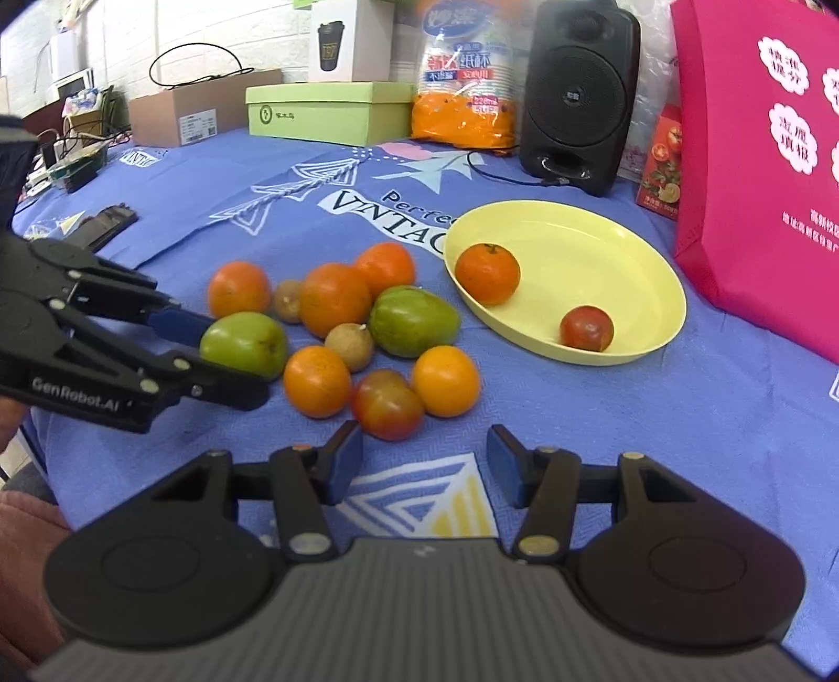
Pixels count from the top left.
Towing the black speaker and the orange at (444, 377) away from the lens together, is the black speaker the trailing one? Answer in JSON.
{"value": "no"}
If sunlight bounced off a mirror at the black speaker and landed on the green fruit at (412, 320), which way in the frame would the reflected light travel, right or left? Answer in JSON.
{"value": "left"}
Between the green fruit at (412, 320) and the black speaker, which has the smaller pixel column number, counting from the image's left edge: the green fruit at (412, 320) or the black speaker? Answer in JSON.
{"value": "the green fruit"}
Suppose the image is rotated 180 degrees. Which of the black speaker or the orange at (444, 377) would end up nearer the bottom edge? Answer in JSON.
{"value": "the black speaker"}
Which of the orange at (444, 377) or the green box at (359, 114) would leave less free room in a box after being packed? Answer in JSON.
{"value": "the green box"}
